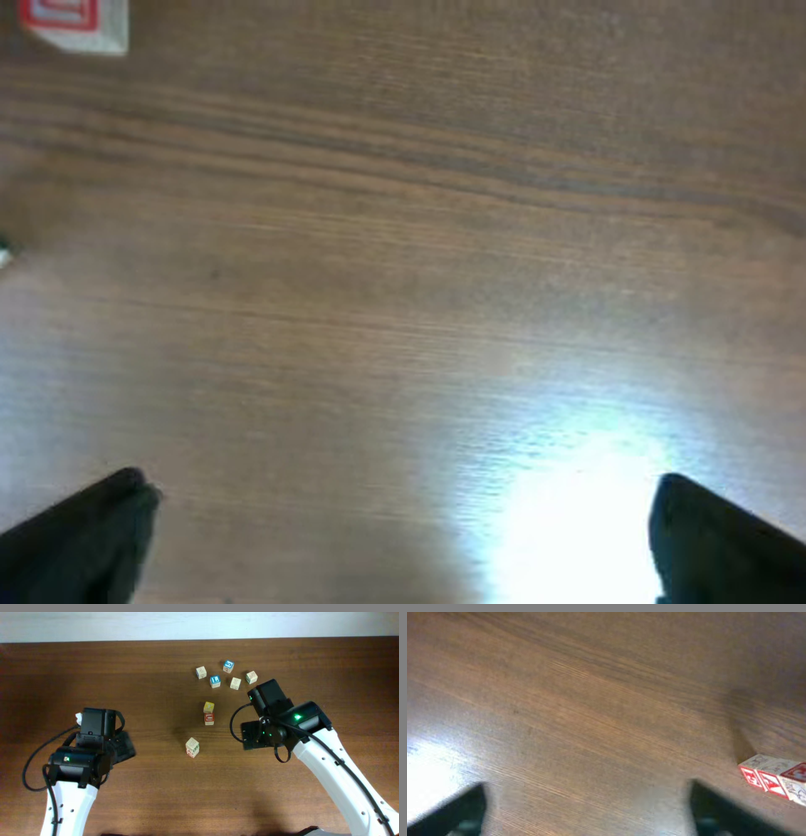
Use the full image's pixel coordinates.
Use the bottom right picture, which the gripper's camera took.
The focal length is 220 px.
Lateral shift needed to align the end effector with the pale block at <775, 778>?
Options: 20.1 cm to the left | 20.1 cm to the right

20.1 cm to the right

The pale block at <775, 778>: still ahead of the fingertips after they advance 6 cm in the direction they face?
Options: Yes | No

Yes

